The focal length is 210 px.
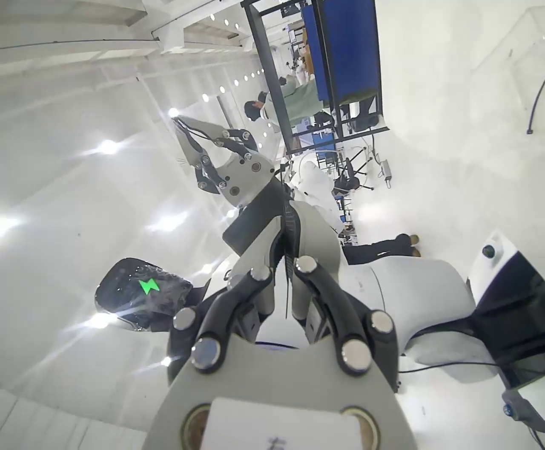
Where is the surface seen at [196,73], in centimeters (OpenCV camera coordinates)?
(-203.0, -334.0, 463.2)

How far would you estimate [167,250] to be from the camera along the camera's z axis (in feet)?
11.742

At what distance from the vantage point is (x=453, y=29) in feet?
0.860

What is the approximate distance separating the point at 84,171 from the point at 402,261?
374.7 cm

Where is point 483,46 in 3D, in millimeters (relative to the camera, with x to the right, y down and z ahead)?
(241, -203, 221)

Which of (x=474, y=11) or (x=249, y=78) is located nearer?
(x=474, y=11)

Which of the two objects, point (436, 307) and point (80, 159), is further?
point (80, 159)

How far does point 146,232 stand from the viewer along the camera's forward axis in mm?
3283

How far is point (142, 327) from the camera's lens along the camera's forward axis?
482 mm

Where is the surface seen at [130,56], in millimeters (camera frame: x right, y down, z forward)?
(-2639, -2756, 3240)

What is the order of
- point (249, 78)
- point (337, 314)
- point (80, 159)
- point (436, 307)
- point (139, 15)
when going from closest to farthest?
point (337, 314), point (436, 307), point (80, 159), point (139, 15), point (249, 78)

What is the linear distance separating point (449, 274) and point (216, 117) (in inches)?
229.34

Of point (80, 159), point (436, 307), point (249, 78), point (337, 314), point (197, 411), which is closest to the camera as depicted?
point (197, 411)

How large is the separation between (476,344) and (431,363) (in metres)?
0.105

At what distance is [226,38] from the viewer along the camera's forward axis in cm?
547.9

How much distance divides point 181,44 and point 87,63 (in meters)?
1.731

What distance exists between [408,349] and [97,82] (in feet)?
14.729

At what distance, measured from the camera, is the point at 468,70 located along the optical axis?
0.261 m

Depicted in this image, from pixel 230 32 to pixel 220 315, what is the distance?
7.456 meters

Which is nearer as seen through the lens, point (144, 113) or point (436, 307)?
point (436, 307)

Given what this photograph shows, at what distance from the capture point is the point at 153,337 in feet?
10.739

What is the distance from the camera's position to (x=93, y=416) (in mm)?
2329

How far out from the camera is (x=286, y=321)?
416mm
